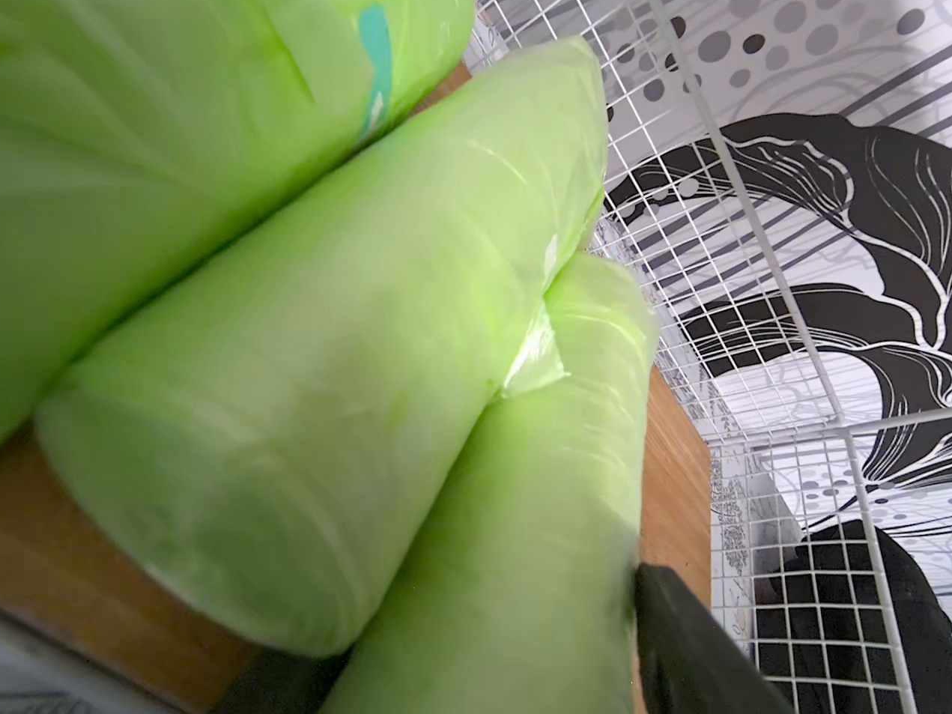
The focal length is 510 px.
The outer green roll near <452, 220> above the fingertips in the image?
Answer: Yes.
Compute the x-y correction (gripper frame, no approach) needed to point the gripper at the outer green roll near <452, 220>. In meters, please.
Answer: To line the gripper up with the outer green roll near <452, 220> in its own frame, it should move 0.006 m to the left and 0.060 m up.
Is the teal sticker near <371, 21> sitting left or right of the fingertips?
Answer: That's left.
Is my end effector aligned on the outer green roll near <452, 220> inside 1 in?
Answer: No.
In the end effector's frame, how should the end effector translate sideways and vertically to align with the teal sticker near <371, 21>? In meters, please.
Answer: The sideways and vertical offset from the gripper's axis to the teal sticker near <371, 21> is 0.020 m to the left and 0.089 m up.
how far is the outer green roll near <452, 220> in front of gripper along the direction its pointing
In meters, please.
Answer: The outer green roll near <452, 220> is 0.022 m ahead.
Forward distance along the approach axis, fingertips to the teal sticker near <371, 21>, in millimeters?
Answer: About 35 mm, forward only.
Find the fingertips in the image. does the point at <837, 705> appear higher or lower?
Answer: In the image, the point at <837, 705> appears lower than the fingertips.
